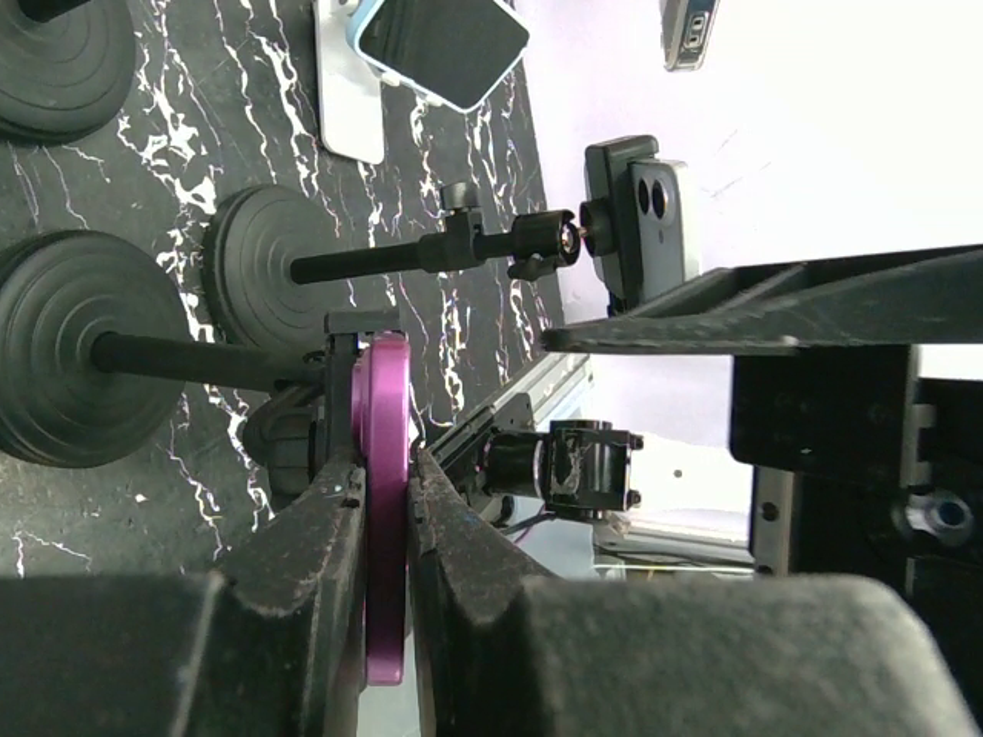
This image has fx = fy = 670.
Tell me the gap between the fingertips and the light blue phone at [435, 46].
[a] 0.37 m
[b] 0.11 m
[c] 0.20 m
a
